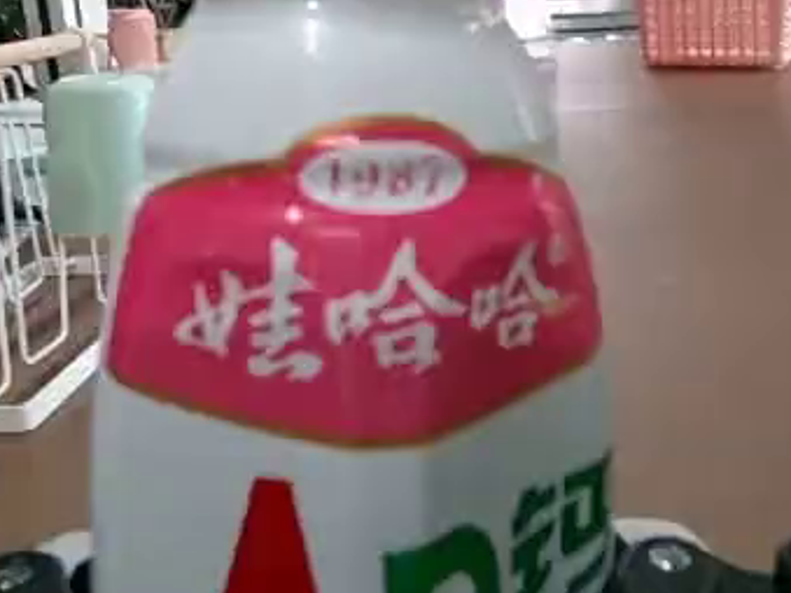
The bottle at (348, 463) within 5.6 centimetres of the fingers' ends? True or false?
False

